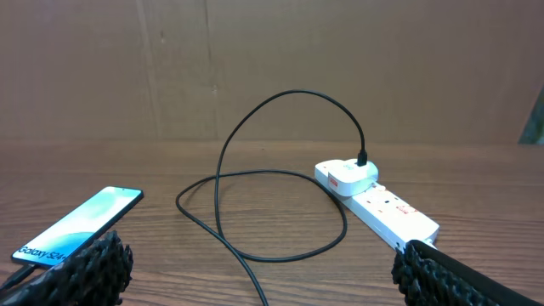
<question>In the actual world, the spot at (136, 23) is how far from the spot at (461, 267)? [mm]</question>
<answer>660mm.</answer>
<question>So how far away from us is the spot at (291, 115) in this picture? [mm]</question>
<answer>612mm.</answer>
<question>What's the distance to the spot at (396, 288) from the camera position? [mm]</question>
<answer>284mm.</answer>
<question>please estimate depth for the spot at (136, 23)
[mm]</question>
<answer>564mm.</answer>
